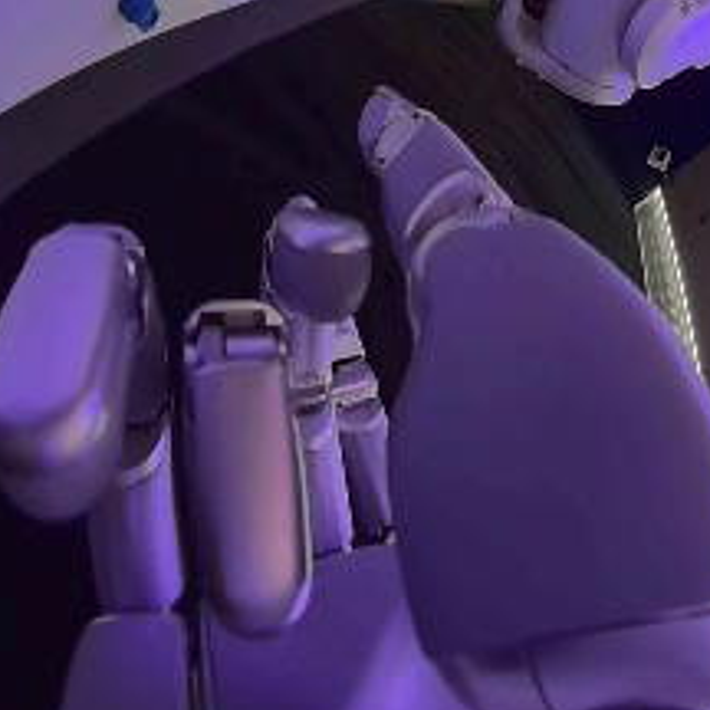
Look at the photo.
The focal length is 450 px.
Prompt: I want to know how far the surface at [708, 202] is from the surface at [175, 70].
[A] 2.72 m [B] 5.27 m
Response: A

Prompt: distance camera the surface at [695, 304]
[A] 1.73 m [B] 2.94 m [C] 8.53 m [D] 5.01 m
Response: A

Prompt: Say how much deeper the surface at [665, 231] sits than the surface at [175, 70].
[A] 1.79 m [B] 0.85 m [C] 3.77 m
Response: A

